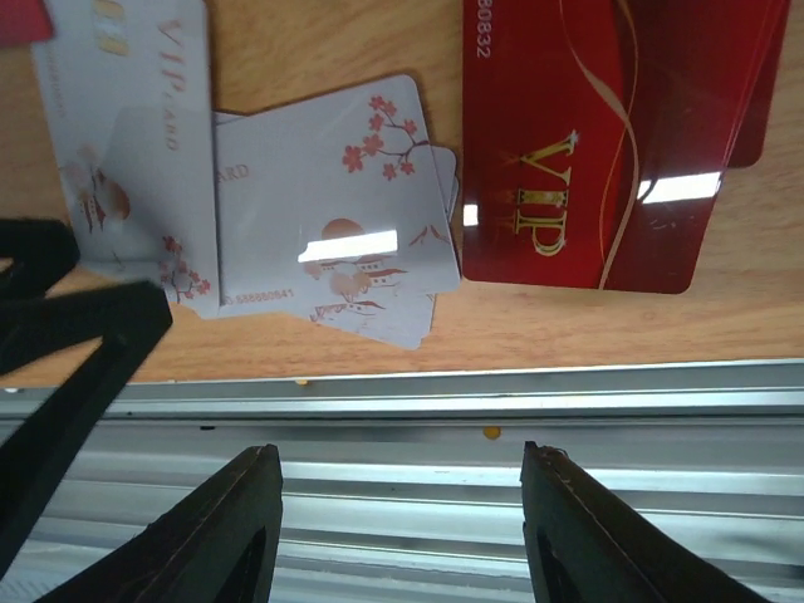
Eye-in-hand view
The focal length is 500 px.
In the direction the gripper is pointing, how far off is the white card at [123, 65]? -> 6.4 centimetres.
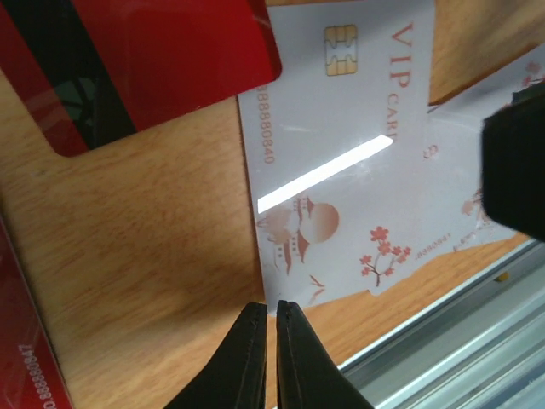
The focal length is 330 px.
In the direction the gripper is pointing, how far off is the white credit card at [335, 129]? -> 1.8 centimetres.
